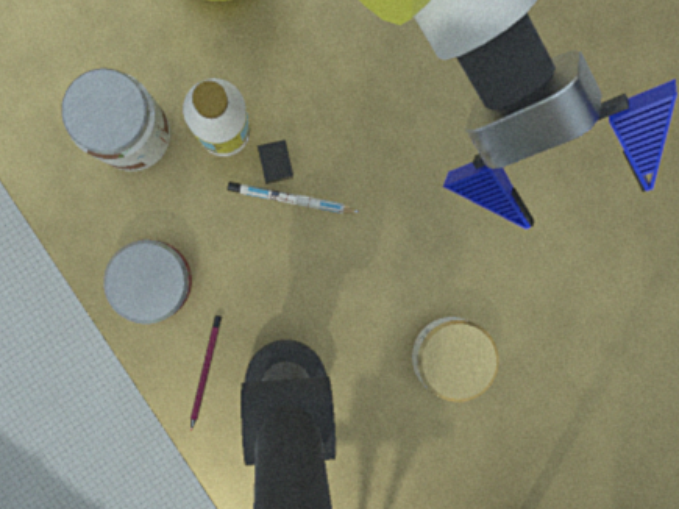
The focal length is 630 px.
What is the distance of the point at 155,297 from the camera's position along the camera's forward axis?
2.035 feet

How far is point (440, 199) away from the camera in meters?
0.684

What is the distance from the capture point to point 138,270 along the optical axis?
619 mm

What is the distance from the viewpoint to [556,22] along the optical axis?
69.6 cm

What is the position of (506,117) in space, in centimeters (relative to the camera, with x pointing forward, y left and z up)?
(35.0, -9.2, 7.5)

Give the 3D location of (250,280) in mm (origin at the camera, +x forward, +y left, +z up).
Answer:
(664, 95, -28)

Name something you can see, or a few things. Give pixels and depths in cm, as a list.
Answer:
- pencil [289, 197]: 65.8 cm
- jar [116, 119]: 54.5 cm
- can [455, 359]: 65.0 cm
- pen [205, 370]: 65.2 cm

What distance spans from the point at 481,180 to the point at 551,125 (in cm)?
7.1

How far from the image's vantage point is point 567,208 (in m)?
0.697

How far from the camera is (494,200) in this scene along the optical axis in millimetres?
413

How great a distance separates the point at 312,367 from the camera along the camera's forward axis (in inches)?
25.04

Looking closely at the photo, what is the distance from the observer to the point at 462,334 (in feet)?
2.135
